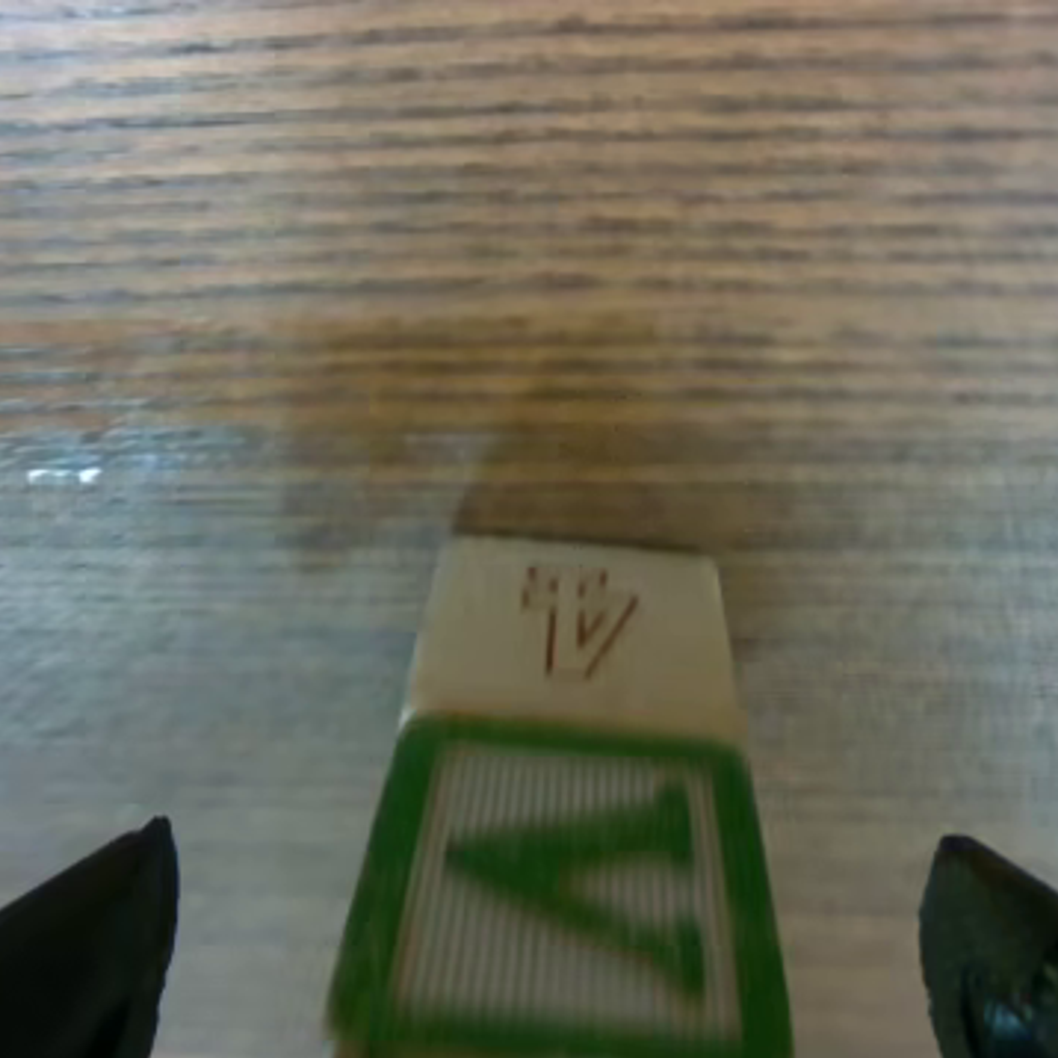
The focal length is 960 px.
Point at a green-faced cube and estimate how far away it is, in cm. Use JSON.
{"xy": [562, 917], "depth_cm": 6.6}
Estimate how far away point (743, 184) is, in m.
0.088
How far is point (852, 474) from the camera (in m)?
0.102
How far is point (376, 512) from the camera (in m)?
0.109
